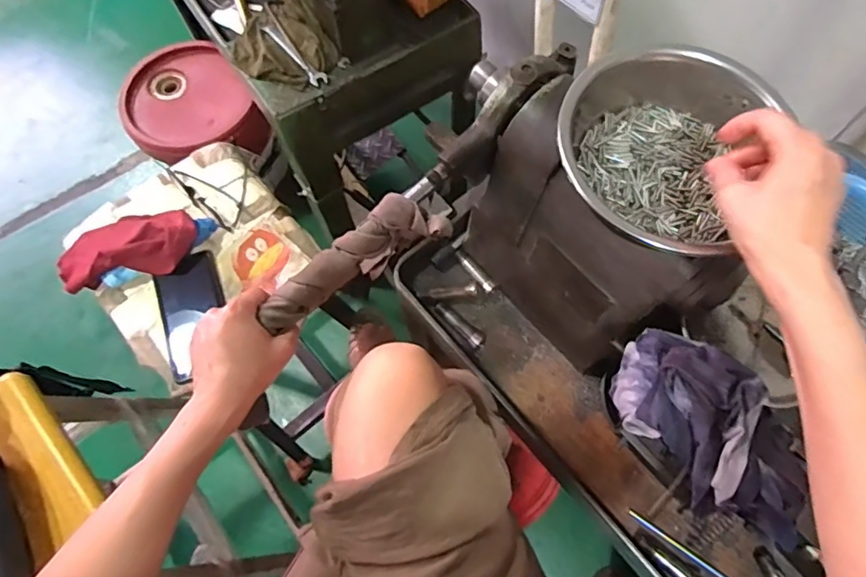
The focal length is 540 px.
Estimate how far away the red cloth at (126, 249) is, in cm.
70.1
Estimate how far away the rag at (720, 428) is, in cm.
43.2
